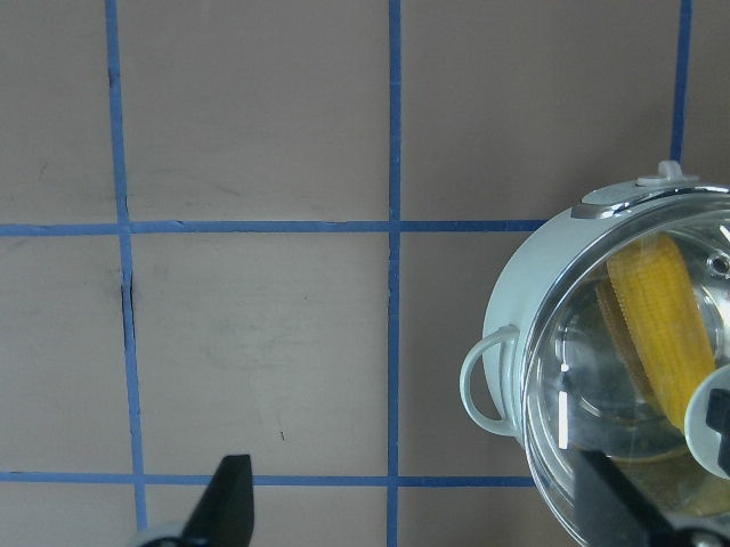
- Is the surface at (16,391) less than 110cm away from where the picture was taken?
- yes
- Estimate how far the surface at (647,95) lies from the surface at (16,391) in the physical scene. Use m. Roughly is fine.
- ~0.63m
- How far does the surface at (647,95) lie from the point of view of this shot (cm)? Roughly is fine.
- ~45cm
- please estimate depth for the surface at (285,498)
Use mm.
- ~500mm
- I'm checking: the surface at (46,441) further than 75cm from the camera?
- no
